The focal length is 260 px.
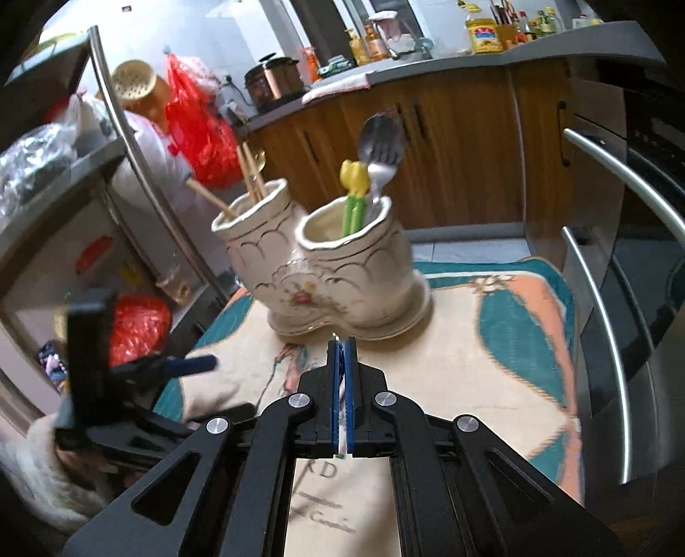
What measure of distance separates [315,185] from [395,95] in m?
0.547

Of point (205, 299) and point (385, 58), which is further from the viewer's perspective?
point (385, 58)

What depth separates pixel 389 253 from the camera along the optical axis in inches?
7.60

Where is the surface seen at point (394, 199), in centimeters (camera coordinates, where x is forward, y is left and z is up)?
(107.2, -21.7, 35.8)

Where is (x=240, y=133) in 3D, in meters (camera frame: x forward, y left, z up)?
(1.019, 0.476, 0.700)

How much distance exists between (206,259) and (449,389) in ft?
3.392

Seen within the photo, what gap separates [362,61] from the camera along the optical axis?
108.0cm

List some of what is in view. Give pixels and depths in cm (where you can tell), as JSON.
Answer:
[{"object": "thin silvery utensil", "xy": [341, 411]}, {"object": "cream ceramic double-cup holder", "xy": [326, 265], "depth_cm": 19.5}, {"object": "fridge handle", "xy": [619, 175]}, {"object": "yellow-green utensil", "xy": [355, 188], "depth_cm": 21.8}, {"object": "printed cloth", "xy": [471, 364], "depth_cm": 19.2}]

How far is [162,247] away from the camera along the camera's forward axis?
762 mm

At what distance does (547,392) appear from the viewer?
14.3cm

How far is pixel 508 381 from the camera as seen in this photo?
166 millimetres

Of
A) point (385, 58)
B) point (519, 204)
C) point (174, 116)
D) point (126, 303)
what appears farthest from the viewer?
point (385, 58)

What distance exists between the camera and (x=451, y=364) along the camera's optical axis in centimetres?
20.1

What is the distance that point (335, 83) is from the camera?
0.769 m

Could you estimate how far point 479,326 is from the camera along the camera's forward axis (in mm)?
215

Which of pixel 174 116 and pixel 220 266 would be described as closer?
pixel 174 116

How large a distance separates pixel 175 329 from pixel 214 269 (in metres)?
0.555

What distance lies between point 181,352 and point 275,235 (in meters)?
0.496
